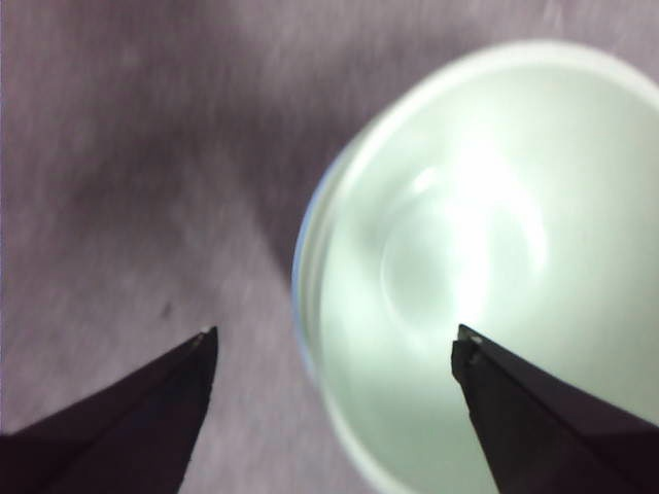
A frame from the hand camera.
(1) Which sits in front relative to the camera, the point at column 273, row 261 or the point at column 556, row 456?
Solution: The point at column 556, row 456 is nearer the lens.
(2) Please report the distance between the lens and the point at column 356, row 242. A rough figure will do.
Solution: Its depth is about 20 centimeters.
(3) distance camera the point at column 370, row 206
A rough figure will do.
Solution: About 20 centimeters.
(4) Can you see whether the point at column 583, row 456 or the point at column 275, row 463 is farther from the camera?
Solution: That would be the point at column 275, row 463.
(5) How far is the point at column 556, row 456 from the point at column 370, row 206? A rough figure will do.
Solution: Roughly 13 centimeters.
(6) How much is the distance from the point at column 552, row 479 to the point at column 275, row 463? A rough figure will do.
Solution: ~15 centimeters
(7) Depth estimate for the point at column 552, row 479, please. A rough figure will do.
Solution: Around 9 centimeters.
